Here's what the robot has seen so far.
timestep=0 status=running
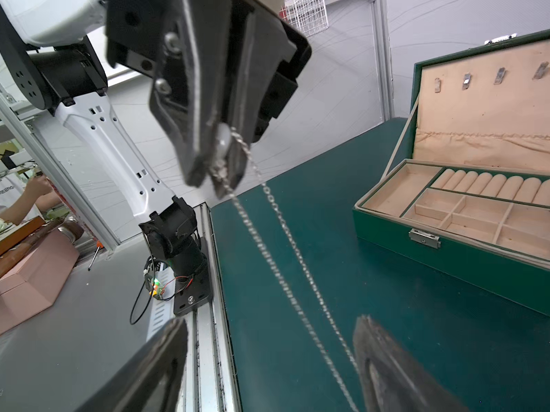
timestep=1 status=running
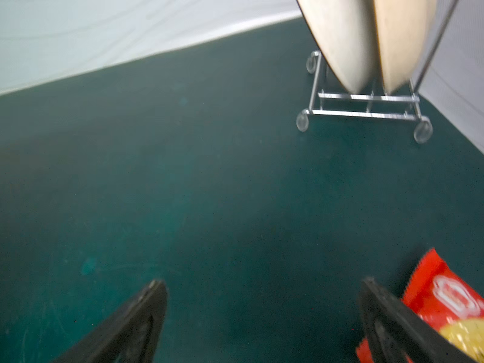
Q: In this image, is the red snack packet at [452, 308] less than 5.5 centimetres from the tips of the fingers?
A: no
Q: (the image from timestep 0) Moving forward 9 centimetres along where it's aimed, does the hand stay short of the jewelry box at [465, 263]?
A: yes
